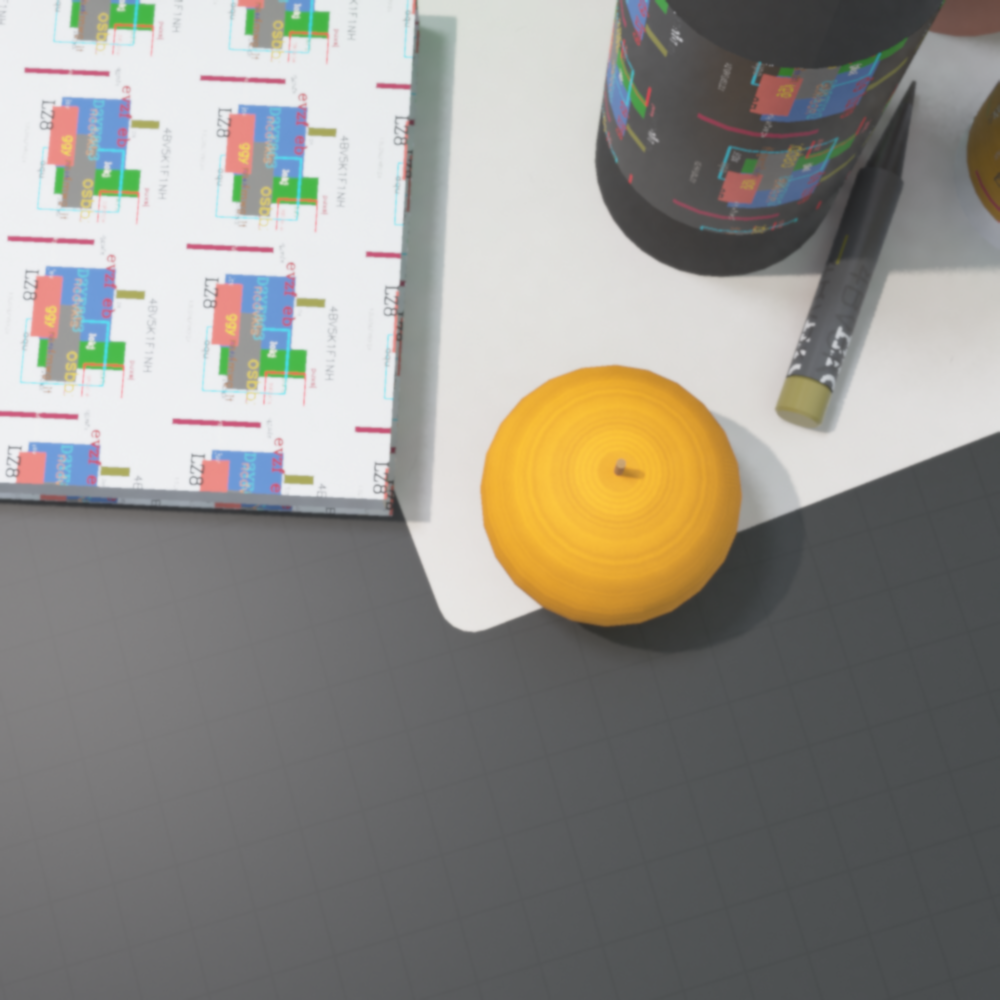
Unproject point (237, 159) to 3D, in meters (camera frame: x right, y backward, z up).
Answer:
(-0.077, -0.507, 0.100)

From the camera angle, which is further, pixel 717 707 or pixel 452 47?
pixel 452 47

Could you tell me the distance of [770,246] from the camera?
0.51 m

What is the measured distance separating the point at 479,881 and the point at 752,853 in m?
0.08

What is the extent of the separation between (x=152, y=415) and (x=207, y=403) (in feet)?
0.05

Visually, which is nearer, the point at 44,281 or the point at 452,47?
the point at 44,281

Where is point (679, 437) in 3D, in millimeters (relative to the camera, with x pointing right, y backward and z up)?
(47, -456, 16)

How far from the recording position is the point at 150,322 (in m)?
0.50

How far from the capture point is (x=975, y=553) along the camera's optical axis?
0.52 meters

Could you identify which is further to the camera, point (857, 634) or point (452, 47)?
point (452, 47)

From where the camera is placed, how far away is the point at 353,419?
0.49 metres

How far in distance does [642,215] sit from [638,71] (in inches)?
3.13

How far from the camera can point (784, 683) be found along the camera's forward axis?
508 millimetres

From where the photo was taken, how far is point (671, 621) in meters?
0.51

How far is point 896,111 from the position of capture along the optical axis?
0.53 metres

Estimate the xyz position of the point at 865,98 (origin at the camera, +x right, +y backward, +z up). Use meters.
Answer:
(0.087, -0.410, 0.095)

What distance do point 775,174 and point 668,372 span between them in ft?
0.31

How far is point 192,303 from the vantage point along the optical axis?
49.9 centimetres

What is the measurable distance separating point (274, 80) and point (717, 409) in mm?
164

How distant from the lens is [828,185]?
47.3 centimetres

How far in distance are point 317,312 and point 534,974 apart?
0.654 feet
